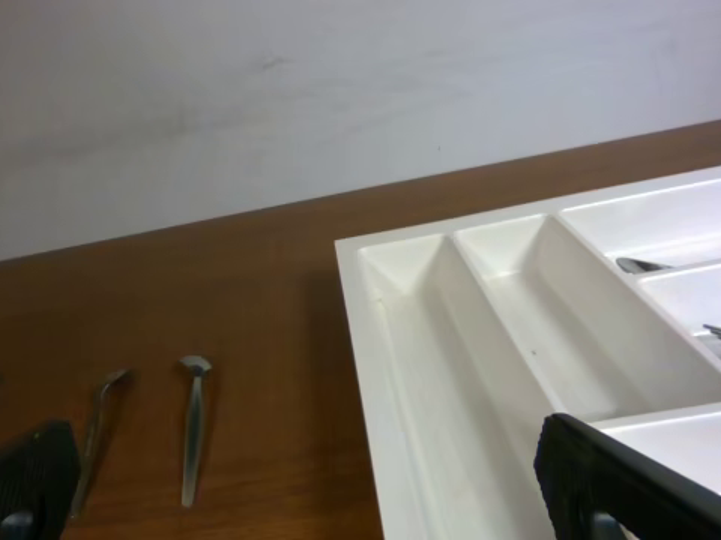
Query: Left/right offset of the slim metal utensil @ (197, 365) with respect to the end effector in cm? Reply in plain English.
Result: Seen from the wrist camera, the slim metal utensil @ (197, 365) is offset from the fingertips by 9.1 cm left.
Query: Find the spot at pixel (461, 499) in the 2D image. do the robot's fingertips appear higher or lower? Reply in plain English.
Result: In the 2D image, the robot's fingertips appear higher than the spot at pixel (461, 499).
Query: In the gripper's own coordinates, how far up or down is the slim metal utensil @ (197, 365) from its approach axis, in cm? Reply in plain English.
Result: The up/down offset of the slim metal utensil @ (197, 365) from the tool axis, in the end effector's frame, is 16.6 cm down.
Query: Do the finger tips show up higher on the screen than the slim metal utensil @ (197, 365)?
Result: No.
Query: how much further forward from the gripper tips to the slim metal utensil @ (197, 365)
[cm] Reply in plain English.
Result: Projected onto the approach axis, the distance from the fingertips to the slim metal utensil @ (197, 365) comes to 24.6 cm.
